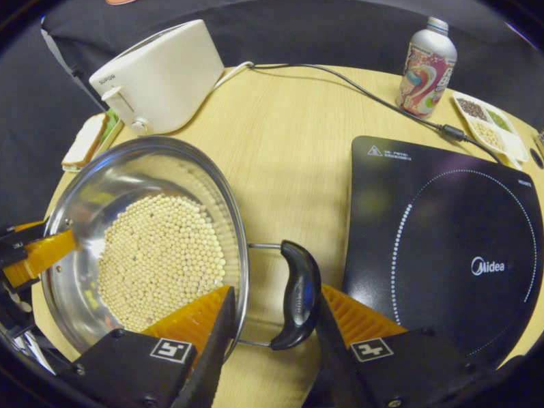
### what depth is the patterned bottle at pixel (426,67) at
16.9 cm

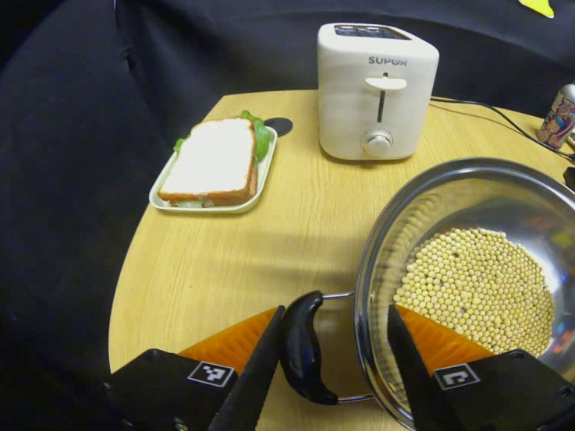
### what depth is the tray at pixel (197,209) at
23.4 cm

